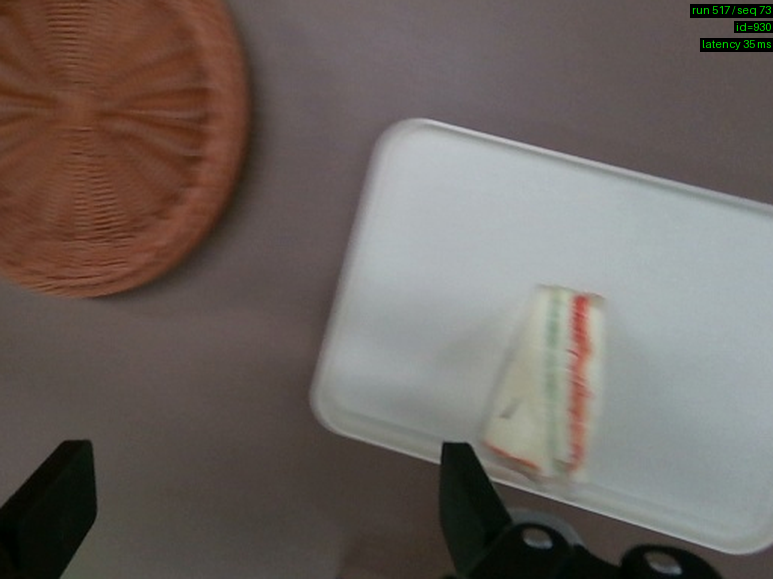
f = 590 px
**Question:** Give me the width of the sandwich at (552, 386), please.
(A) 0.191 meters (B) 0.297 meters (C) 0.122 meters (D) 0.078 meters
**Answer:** D

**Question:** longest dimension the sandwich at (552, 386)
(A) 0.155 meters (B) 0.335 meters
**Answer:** A

